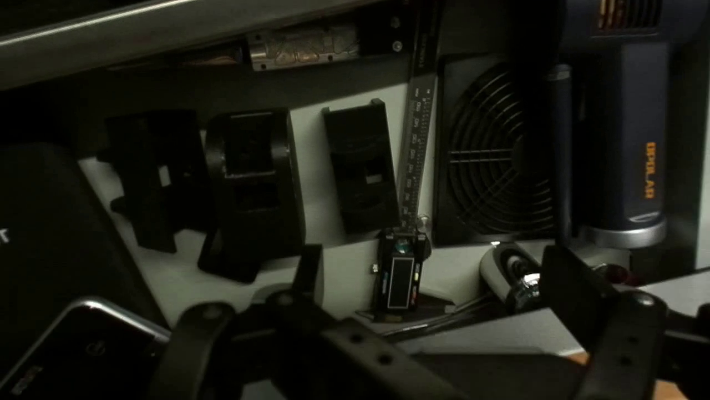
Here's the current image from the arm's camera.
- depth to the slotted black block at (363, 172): 239 mm
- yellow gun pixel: not in view
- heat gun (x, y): (627, 144)
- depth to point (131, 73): 236 mm
